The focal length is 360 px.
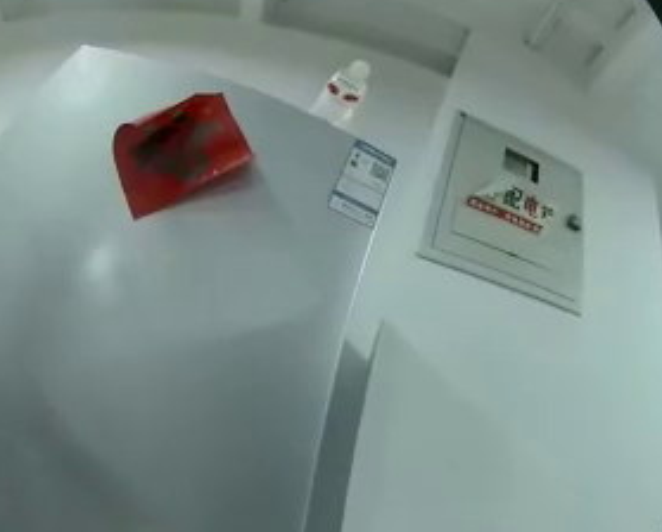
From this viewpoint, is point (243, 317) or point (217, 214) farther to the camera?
point (217, 214)

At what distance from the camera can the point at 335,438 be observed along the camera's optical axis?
0.66 metres

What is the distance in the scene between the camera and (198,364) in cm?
36.9

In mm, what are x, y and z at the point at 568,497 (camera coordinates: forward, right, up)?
(564, 515, -507)

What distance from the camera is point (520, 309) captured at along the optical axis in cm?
79.7

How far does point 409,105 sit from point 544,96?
514 mm

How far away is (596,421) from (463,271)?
0.52m

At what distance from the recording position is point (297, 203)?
47.6cm

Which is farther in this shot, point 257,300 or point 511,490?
point 511,490

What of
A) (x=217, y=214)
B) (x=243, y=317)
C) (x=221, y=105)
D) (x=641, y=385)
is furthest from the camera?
(x=641, y=385)

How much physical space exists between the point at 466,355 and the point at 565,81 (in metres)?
1.37

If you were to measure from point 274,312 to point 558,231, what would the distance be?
885 mm

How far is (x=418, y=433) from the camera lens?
650mm

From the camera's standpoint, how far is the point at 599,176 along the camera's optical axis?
42.75 inches

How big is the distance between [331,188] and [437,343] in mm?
423

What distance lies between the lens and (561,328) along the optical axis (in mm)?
778

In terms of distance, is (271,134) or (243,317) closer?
(243,317)

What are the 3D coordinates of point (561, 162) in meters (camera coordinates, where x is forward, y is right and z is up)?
(1.074, 0.715, 0.397)

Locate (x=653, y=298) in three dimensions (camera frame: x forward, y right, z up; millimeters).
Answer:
(860, 1006, -23)

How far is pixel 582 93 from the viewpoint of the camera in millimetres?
1335

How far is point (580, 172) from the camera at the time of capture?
3.517ft

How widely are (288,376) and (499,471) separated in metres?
0.54

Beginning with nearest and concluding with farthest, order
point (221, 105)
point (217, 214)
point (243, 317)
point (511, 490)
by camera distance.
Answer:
point (243, 317), point (217, 214), point (221, 105), point (511, 490)
